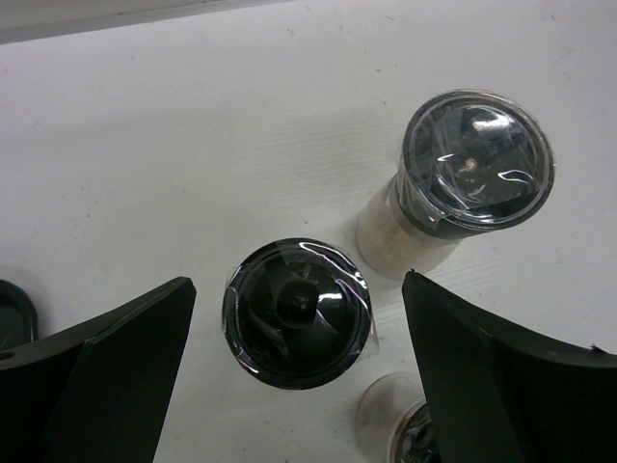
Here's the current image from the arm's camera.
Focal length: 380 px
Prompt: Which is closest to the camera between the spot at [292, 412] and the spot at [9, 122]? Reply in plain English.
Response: That's the spot at [292, 412].

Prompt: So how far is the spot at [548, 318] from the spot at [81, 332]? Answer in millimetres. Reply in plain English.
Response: The distance is about 286 millimeters.

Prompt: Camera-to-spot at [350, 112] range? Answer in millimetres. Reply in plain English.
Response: It's roughly 305 millimeters from the lens.

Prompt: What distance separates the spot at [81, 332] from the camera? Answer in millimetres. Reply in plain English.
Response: Somewhere near 91 millimeters.

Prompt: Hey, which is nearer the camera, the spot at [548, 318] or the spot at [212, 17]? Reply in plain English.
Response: The nearer one is the spot at [548, 318].

